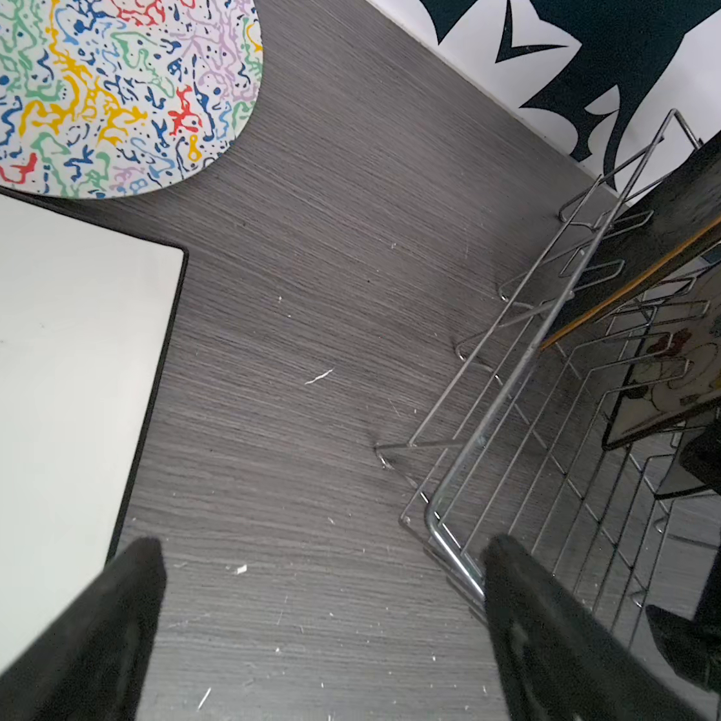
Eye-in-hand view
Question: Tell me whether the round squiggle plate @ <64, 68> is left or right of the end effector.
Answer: left

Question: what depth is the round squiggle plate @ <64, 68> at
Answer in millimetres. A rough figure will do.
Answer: 254

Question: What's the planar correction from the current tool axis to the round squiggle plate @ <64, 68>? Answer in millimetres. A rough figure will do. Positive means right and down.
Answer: -146, -96

